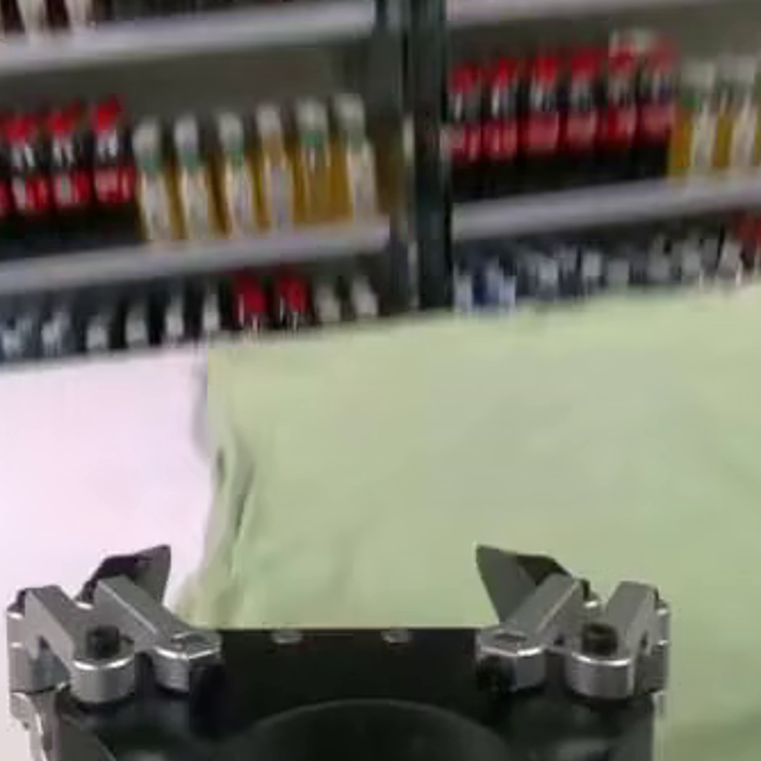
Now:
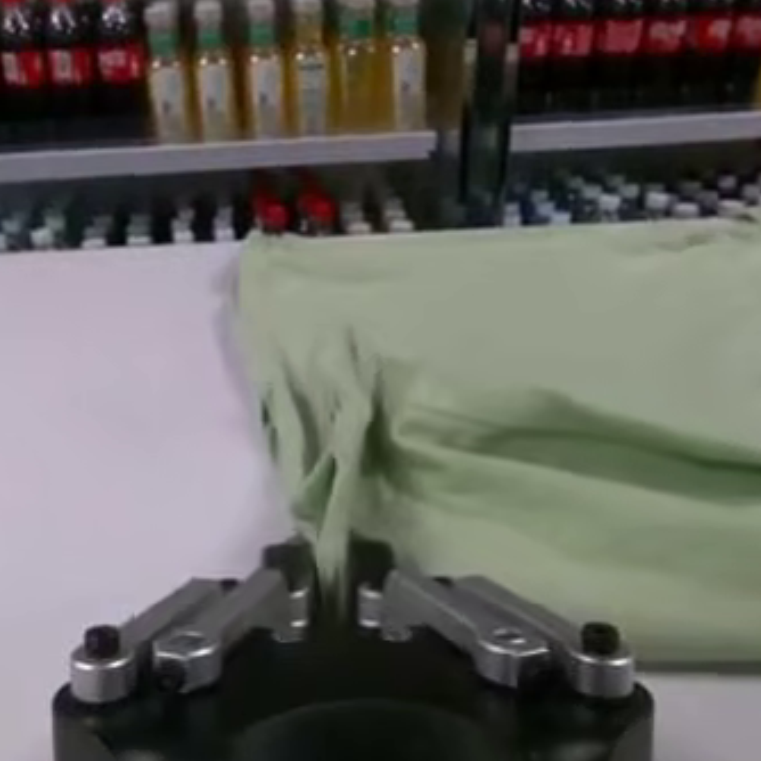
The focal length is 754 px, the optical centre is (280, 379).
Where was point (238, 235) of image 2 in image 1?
[222, 323]
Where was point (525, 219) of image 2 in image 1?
[475, 288]
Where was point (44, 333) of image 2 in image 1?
[61, 427]
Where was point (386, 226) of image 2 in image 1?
[352, 304]
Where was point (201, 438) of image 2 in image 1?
[172, 494]
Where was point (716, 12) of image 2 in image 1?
[622, 105]
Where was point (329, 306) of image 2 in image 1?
[267, 394]
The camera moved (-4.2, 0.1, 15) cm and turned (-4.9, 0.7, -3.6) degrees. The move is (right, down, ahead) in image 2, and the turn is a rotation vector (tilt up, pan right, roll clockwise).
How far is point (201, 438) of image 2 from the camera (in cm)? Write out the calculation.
Match in image 1: (172, 494)
Lens distortion: small
Without the rotation = (172, 494) rotated by (4.9, -0.7, 3.6) degrees = (159, 422)
Shift in x = 159 - 201 = -42 px
Pixels from centre = 159 - 280 = -121 px
Depth = (focal length * move right - pixels from centre * move ahead) / shift = (754 * (-4.2) - (-121) * 15) / (-42) = (-3166.8 - (-1815)) / (-42) = -1351.8 / (-42) = 32.2 cm
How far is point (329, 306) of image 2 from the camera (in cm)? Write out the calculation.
Match in image 1: (267, 394)
Lens distortion: small
Without the rotation = (267, 394) rotated by (4.9, -0.7, 3.6) degrees = (259, 328)
Shift in x = 259 - 329 = -70 px
Pixels from centre = 259 - 280 = -21 px
Depth = (focal length * move right - pixels from centre * move ahead) / shift = (754 * (-4.2) - (-21) * 15) / (-70) = (-3166.8 - (-315)) / (-70) = -2851.8 / (-70) = 40.7 cm
